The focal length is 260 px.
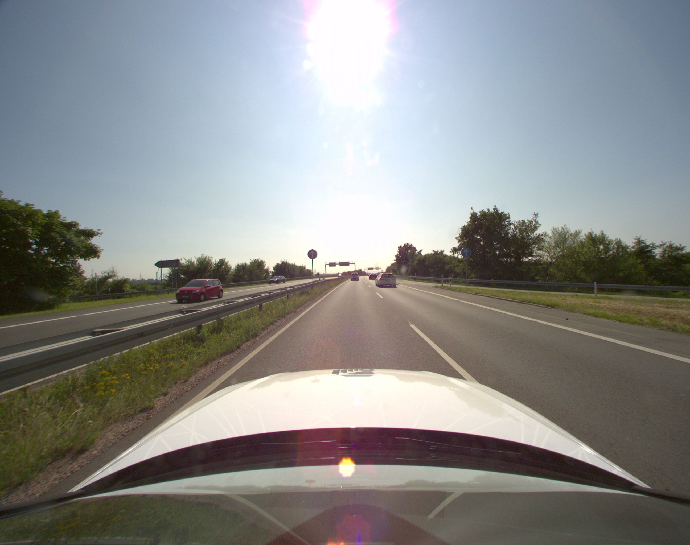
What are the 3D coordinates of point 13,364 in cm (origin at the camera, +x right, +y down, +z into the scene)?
(-323, 88, 248)

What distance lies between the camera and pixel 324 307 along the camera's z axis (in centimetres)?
1139

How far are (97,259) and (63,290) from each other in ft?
9.36

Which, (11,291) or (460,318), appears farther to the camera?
(11,291)

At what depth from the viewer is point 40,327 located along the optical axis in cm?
922

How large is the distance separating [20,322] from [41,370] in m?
12.5

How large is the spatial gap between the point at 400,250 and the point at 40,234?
2501 inches

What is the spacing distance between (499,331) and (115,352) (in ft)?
24.5

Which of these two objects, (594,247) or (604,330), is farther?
(594,247)

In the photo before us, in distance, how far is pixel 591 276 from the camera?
960 inches

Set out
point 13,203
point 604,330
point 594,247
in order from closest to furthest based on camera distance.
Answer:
1. point 604,330
2. point 13,203
3. point 594,247

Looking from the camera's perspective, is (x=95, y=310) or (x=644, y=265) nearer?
(x=95, y=310)

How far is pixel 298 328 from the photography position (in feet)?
23.3

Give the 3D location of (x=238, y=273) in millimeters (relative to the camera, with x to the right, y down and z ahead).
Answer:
(-22980, 615, 53302)

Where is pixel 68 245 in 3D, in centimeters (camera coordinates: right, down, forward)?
(-1681, -151, 1543)

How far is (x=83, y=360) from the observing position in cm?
312

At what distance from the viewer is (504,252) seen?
3074 cm

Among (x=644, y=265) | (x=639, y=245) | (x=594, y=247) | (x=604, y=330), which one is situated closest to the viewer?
(x=604, y=330)

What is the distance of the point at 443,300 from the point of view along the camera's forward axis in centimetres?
1338

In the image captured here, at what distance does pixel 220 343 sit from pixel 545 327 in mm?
7836

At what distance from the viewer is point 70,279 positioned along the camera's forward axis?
1664cm

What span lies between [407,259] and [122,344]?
6677 centimetres

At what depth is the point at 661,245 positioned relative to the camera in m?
28.0
